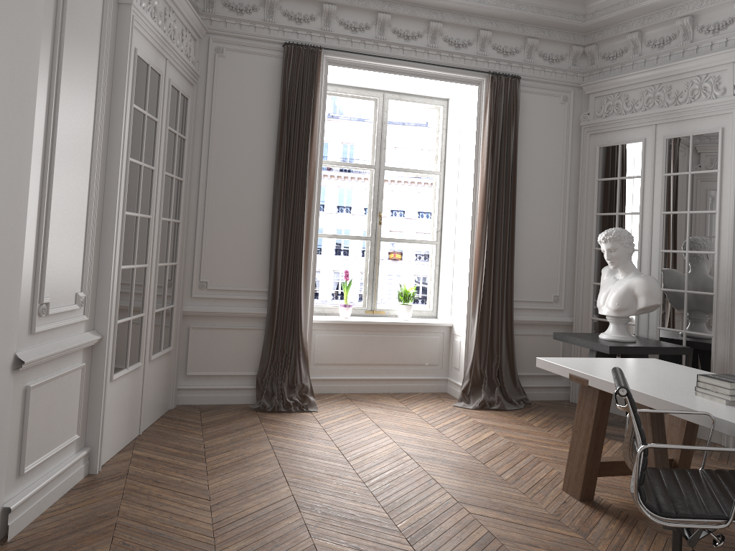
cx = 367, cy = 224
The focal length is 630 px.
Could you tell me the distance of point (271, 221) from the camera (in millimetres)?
5473

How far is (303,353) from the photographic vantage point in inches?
215

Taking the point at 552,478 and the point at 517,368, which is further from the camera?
the point at 517,368

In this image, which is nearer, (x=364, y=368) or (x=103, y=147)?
(x=103, y=147)

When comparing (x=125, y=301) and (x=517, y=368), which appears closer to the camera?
(x=125, y=301)

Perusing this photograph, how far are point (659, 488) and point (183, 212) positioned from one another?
392 cm

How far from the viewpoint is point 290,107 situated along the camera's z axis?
551 cm

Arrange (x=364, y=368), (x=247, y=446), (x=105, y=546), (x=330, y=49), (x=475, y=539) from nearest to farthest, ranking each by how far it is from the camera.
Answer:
1. (x=105, y=546)
2. (x=475, y=539)
3. (x=247, y=446)
4. (x=330, y=49)
5. (x=364, y=368)

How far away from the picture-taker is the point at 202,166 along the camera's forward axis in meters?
5.36

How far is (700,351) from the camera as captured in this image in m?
5.17

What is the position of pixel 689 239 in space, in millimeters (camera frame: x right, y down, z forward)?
(2697, 134, 5314)

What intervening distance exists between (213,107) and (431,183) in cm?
477

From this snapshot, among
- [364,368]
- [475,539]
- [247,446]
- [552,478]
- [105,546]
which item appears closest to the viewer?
[105,546]

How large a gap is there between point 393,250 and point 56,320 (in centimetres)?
660

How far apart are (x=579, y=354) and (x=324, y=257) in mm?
4195

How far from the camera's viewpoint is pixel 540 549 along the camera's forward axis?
9.80 feet

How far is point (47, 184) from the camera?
9.90ft

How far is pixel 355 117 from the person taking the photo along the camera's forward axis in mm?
9444

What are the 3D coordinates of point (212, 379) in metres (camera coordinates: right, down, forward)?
(-1.31, 1.31, 5.35)

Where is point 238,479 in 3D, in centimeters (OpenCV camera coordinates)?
(-74, 147, 366)

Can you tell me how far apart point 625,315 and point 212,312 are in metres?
3.35

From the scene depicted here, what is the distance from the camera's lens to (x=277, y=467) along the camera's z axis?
3.89m

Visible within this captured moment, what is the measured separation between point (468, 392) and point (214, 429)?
7.76 ft
